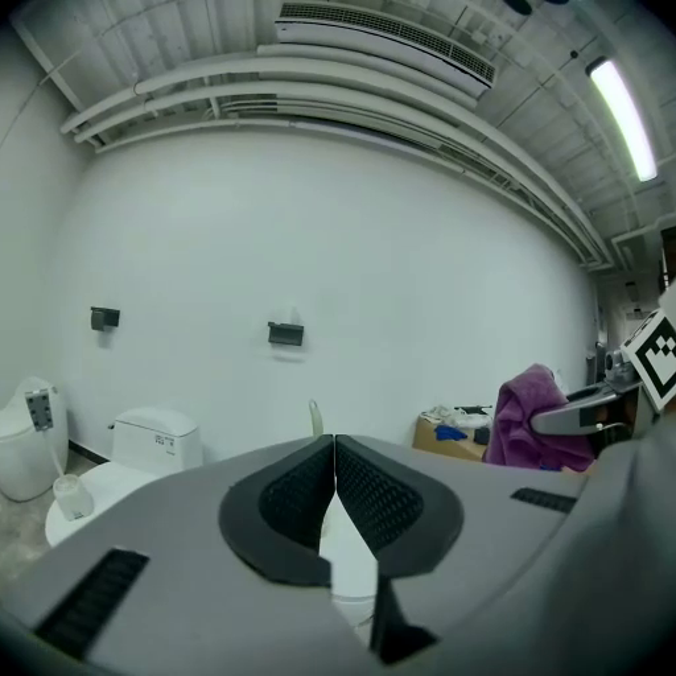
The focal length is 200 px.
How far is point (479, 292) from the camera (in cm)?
109.7
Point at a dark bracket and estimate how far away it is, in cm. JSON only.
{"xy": [283, 334], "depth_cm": 87.2}
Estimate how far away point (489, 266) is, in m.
1.12
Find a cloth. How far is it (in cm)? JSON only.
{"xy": [445, 433], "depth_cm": 82.1}
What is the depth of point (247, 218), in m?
0.89
